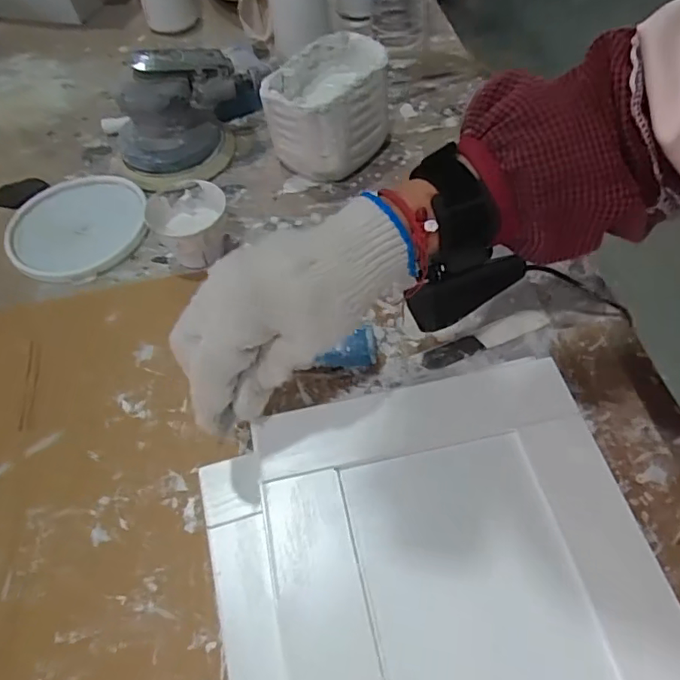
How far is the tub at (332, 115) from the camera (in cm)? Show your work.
Edge pixels: (329, 34), (329, 181)
True size ≈ 13.4 cm
Size in the image = 181 - 34 = 147 px
Focal length ≈ 560 px
Depth = focal length * true size / size in the image = 560 * 13.4 / 147 = 51.0 cm
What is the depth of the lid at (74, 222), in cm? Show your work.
Edge pixels: (5, 229), (147, 228)
True size ≈ 12.7 cm
Size in the image = sqrt((147 - 5)^2 + (229 - 228)^2) = 142 px
Depth = focal length * true size / size in the image = 560 * 12.7 / 142 = 50.1 cm
